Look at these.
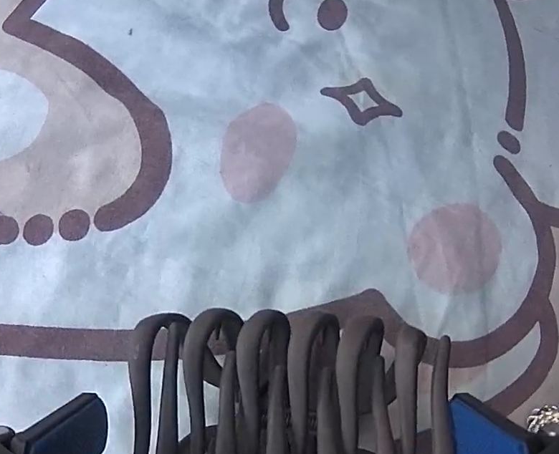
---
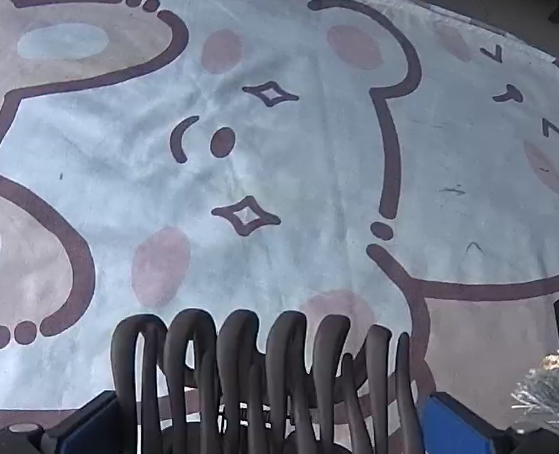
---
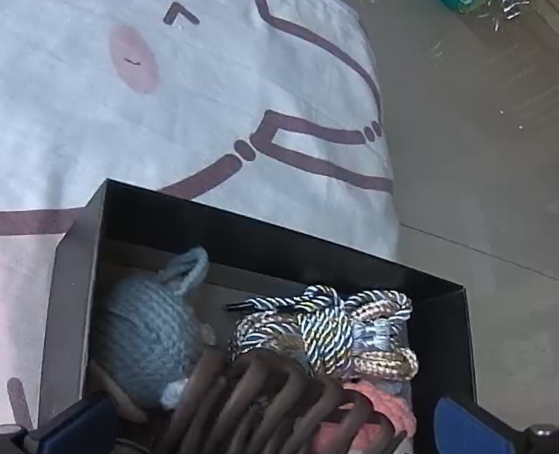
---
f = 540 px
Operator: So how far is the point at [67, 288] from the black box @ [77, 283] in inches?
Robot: around 0.7 inches
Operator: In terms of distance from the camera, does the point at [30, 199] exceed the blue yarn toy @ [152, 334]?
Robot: yes
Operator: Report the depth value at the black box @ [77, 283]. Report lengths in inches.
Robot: around 6.7 inches
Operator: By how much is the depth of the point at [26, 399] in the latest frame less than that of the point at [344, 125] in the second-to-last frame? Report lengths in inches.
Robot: 6.5 inches
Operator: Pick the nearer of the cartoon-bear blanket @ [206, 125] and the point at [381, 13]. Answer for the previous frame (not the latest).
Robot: the cartoon-bear blanket @ [206, 125]
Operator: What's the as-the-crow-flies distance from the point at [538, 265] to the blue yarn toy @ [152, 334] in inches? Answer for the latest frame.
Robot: around 34.1 inches
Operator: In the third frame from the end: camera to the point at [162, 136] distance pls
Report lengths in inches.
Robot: around 8.3 inches
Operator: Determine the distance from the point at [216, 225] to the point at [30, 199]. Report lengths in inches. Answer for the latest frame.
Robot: around 3.5 inches
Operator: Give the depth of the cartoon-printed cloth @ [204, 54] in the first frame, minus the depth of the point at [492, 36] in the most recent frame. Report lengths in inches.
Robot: -32.6 inches
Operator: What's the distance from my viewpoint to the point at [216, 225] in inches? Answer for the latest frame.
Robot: around 8.1 inches
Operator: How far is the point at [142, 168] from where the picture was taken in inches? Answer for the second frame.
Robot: around 11.9 inches
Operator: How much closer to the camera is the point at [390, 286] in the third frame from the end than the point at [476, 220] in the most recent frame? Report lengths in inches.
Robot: 22.6 inches
